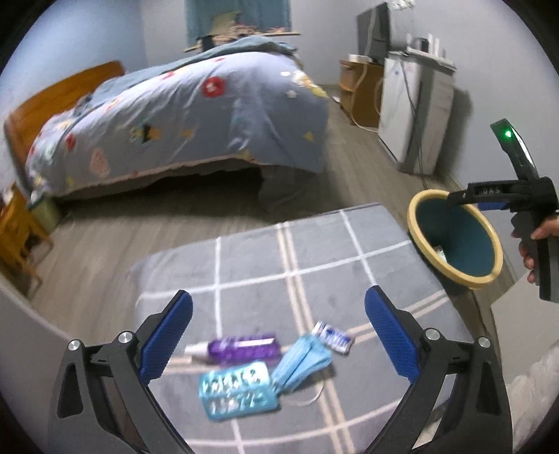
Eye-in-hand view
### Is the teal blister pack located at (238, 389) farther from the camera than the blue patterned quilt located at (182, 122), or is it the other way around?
the blue patterned quilt

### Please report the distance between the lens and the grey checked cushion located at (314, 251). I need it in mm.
roughly 369 millimetres

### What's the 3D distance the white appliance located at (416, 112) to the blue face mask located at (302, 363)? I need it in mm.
roughly 1026 millimetres

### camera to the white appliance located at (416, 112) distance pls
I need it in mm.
roughly 711 millimetres

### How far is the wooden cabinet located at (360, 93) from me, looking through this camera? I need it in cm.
roughly 121.2 centimetres

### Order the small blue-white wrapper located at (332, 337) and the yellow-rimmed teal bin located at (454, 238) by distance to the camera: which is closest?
the small blue-white wrapper

